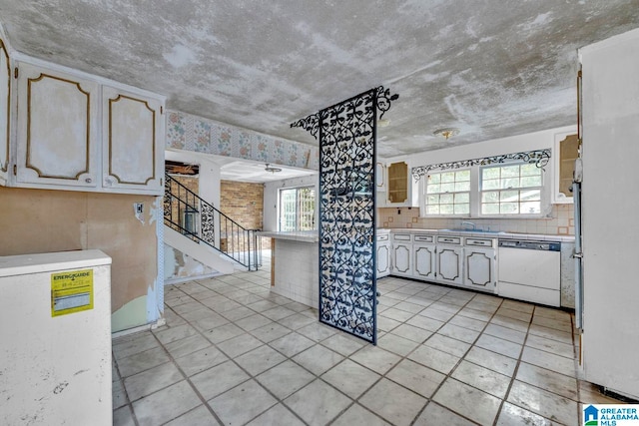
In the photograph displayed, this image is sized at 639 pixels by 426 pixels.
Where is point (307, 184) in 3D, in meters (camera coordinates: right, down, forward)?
(-0.38, -0.88, 8.23)

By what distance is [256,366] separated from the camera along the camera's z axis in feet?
6.79

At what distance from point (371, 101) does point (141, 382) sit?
9.57 feet

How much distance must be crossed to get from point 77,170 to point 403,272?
4.51m

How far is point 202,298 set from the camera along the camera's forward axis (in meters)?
3.65

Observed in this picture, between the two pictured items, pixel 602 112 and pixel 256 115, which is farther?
pixel 256 115

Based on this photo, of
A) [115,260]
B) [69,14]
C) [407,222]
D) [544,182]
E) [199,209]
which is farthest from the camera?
[199,209]

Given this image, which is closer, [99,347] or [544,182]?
[99,347]

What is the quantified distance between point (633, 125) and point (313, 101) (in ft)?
7.89

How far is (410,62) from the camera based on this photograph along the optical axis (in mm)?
2135

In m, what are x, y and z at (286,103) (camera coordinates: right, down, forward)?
(-0.36, -1.18, 2.90)

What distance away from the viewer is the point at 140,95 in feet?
8.51

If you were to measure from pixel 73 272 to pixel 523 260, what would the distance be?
4490 millimetres

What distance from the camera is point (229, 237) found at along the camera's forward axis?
873cm

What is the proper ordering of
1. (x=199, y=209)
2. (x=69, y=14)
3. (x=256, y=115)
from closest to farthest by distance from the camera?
(x=69, y=14) < (x=256, y=115) < (x=199, y=209)

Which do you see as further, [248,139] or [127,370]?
[248,139]

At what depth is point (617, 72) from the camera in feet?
5.63

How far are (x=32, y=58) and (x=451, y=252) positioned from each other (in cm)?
508

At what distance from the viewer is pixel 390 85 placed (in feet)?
8.22

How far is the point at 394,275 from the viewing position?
193 inches

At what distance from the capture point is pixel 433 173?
5062mm

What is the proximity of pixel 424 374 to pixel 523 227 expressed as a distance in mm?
3255

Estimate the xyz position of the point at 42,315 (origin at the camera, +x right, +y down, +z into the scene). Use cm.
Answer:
(-128, 47, 125)
